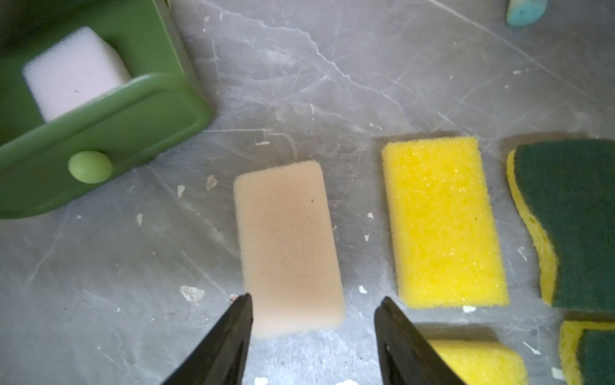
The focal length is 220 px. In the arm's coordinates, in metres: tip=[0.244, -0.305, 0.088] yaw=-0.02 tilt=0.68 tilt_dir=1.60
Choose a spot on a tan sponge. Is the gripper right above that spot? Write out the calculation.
Tan sponge: pixel (287, 247)
Spot straight below the gripper: (312, 281)
Offset right in the picture ≈ -0.019 m
Offset up in the picture ≈ 0.023 m
Picture right, in the arm's axes = (cos(yaw), sin(yaw)) = (cos(-0.02), sin(-0.02)) = (1.000, -0.020)
Picture up, in the arm's axes = (-sin(yaw), cos(yaw)) = (0.020, 1.000)
Move = offset right * picture right + offset up * picture up = -0.019 * (1.000, -0.020) + 0.023 * (0.020, 1.000) = (-0.019, 0.023) m
Goal = tip + move = (0.244, -0.305) + (-0.019, 0.023) = (0.225, -0.282) m
Length of the move = sqrt((-0.019)^2 + 0.023^2) = 0.030 m
Lined up (within 0.02 m)? 0.030 >= 0.02, so no
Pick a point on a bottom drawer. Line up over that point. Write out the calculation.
Bottom drawer: pixel (110, 132)
Spot straight below the gripper: (312, 281)
Offset right in the picture ≈ -0.151 m
Offset up in the picture ≈ 0.100 m
Picture right, in the arm's axes = (cos(yaw), sin(yaw)) = (cos(-0.02), sin(-0.02)) = (1.000, -0.020)
Picture up, in the arm's axes = (-sin(yaw), cos(yaw)) = (0.020, 1.000)
Move = offset right * picture right + offset up * picture up = -0.151 * (1.000, -0.020) + 0.100 * (0.020, 1.000) = (-0.149, 0.103) m
Goal = tip + move = (0.244, -0.305) + (-0.149, 0.103) = (0.095, -0.202) m
Length of the move = sqrt((-0.149)^2 + 0.103^2) = 0.181 m
Lined up before moving (within 0.02 m)? 0.181 >= 0.02, so no
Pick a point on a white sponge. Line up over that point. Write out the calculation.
White sponge: pixel (73, 71)
Spot straight below the gripper: (312, 281)
Offset right in the picture ≈ -0.209 m
Offset up in the picture ≈ 0.161 m
Picture right, in the arm's axes = (cos(yaw), sin(yaw)) = (cos(-0.02), sin(-0.02)) = (1.000, -0.020)
Picture up, in the arm's axes = (-sin(yaw), cos(yaw)) = (0.020, 1.000)
Move = offset right * picture right + offset up * picture up = -0.209 * (1.000, -0.020) + 0.161 * (0.020, 1.000) = (-0.206, 0.165) m
Goal = tip + move = (0.244, -0.305) + (-0.206, 0.165) = (0.038, -0.140) m
Length of the move = sqrt((-0.206)^2 + 0.165^2) = 0.264 m
Lined up before moving (within 0.02 m)? 0.264 >= 0.02, so no
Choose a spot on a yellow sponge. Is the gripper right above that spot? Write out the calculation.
Yellow sponge: pixel (443, 219)
Spot straight below the gripper: (312, 281)
Offset right in the picture ≈ 0.096 m
Offset up in the picture ≈ 0.040 m
Picture right, in the arm's axes = (cos(yaw), sin(yaw)) = (cos(-0.02), sin(-0.02)) = (1.000, -0.020)
Picture up, in the arm's axes = (-sin(yaw), cos(yaw)) = (0.020, 1.000)
Move = offset right * picture right + offset up * picture up = 0.096 * (1.000, -0.020) + 0.040 * (0.020, 1.000) = (0.097, 0.038) m
Goal = tip + move = (0.244, -0.305) + (0.097, 0.038) = (0.341, -0.267) m
Length of the move = sqrt(0.097^2 + 0.038^2) = 0.104 m
Lined up (within 0.02 m)? 0.104 >= 0.02, so no
